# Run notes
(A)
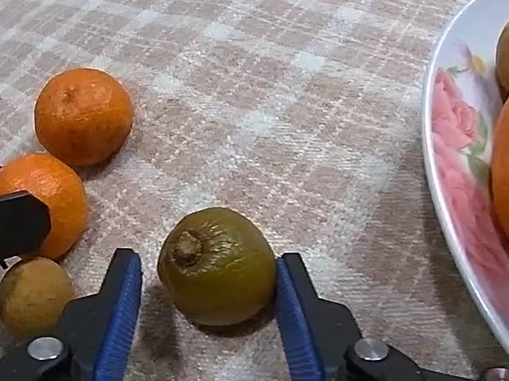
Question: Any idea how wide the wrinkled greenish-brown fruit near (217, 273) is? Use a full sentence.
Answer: The span of the wrinkled greenish-brown fruit near (217, 273) from edge to edge is 3.2 cm.

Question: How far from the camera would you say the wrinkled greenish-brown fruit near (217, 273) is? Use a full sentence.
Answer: In camera coordinates, the wrinkled greenish-brown fruit near (217, 273) has a depth of 10.7 cm.

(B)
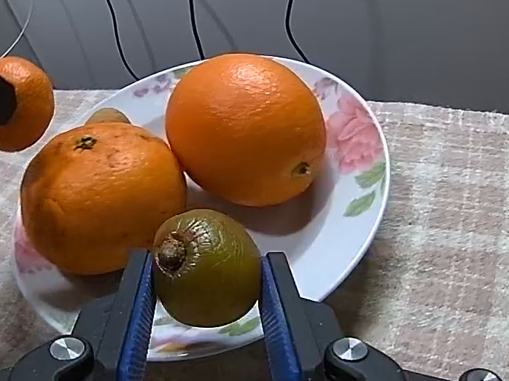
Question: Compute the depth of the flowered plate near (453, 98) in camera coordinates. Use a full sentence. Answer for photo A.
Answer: The picture puts the flowered plate near (453, 98) at a depth of 11.5 cm.

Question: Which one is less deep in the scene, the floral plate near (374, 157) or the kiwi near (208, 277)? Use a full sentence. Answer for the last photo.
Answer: The floral plate near (374, 157) and the kiwi near (208, 277) differ in depth, and the closer of them is the kiwi.

